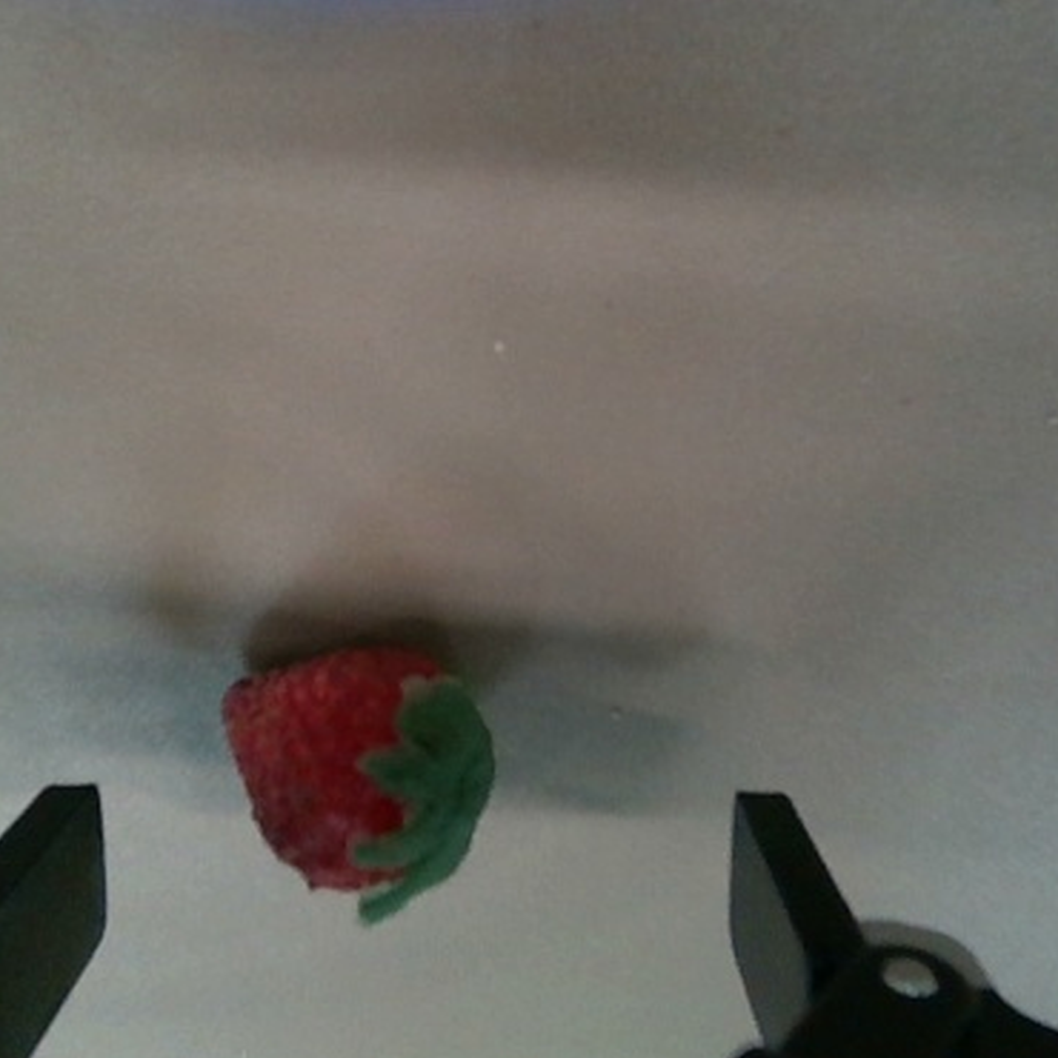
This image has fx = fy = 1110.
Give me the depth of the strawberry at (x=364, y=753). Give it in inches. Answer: Estimated at 5.1 in.
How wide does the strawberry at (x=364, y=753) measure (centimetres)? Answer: Probably around 3.0 cm.
